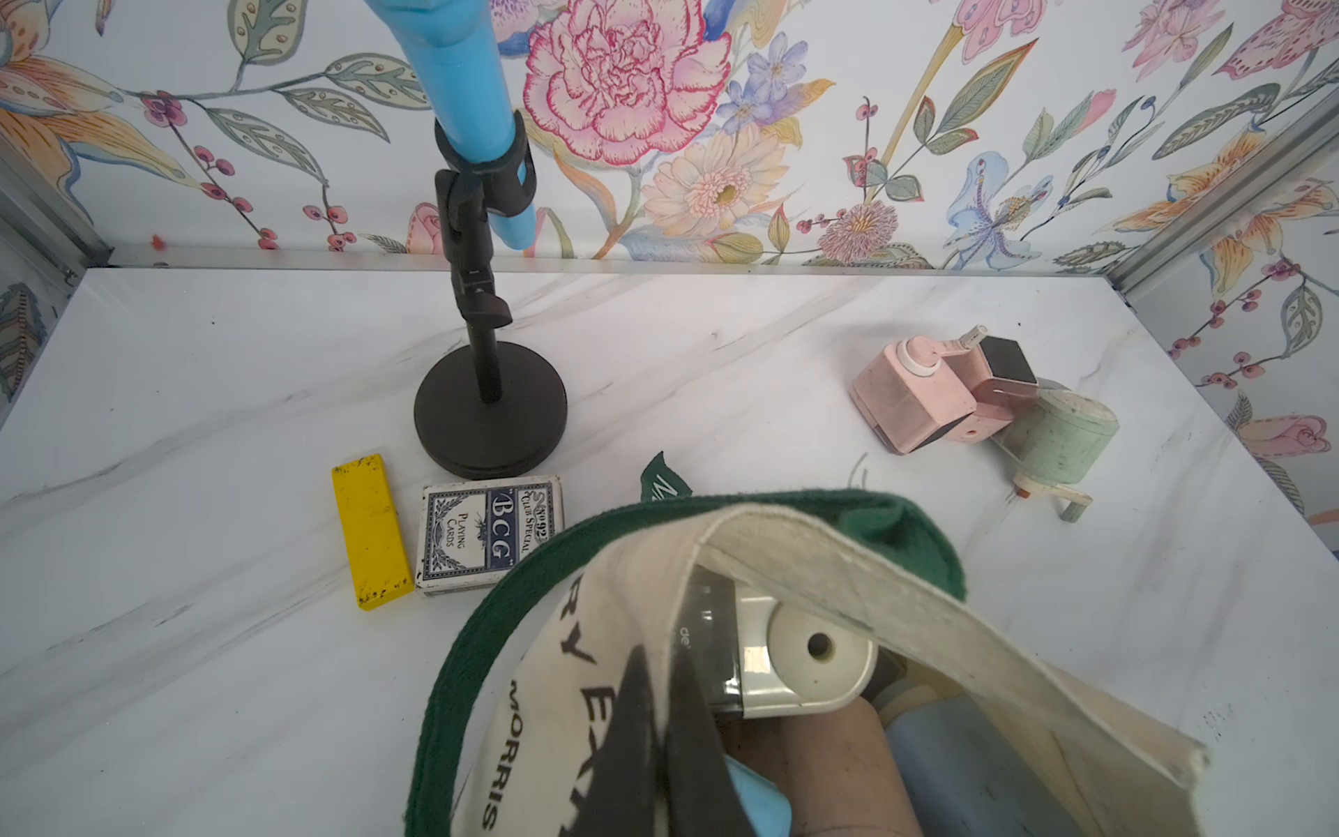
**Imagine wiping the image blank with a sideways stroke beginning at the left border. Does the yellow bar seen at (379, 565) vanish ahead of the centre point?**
yes

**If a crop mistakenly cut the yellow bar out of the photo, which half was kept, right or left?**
right

